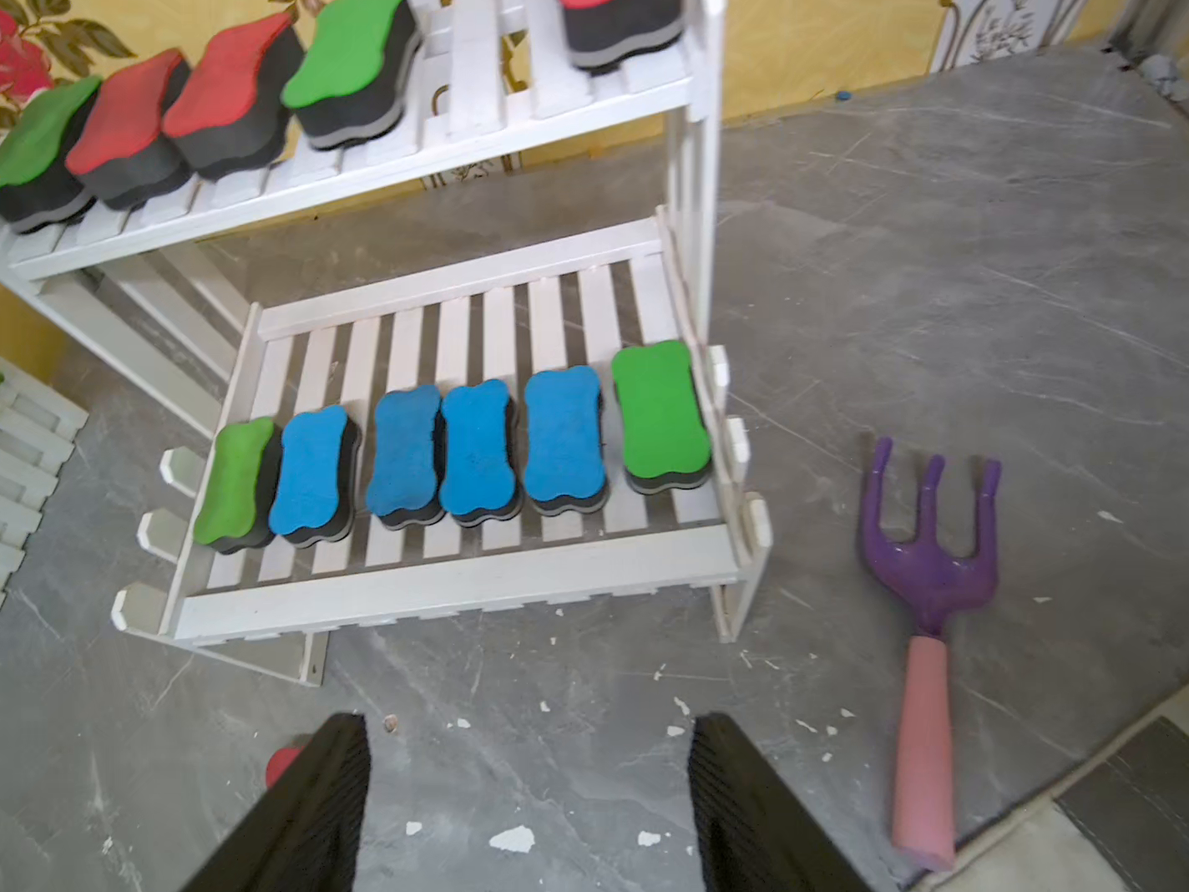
Operator: narrower than 0.7 inches, the green eraser at (665, 444)?
Robot: No.
Operator: What's the end-to-end length of the green eraser at (665, 444)? Use inches. Tell me briefly.
Robot: Around 2.7 inches long.
Operator: Where along the depth axis is the pink handle at (922, 809), counting from the camera? Use inches. Tell me briefly.
Robot: Maybe 10.9 inches.
Operator: Need depth of the green eraser at (665, 444) from the camera. Use inches. Tell me briefly.
Robot: 10.2 inches, roughly.
